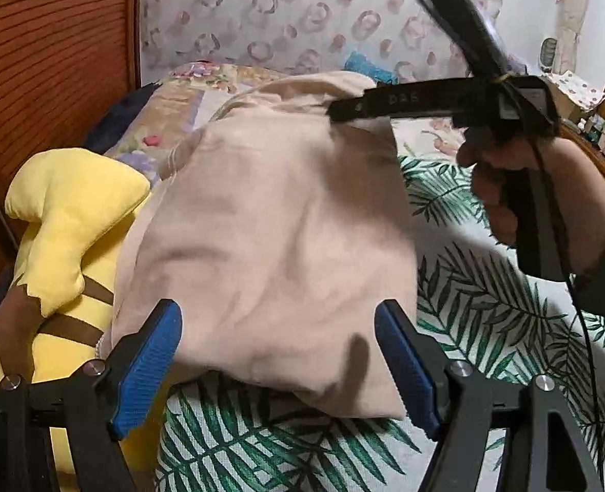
the beige garment at (274, 249) distance to camera ... 16.6 cm
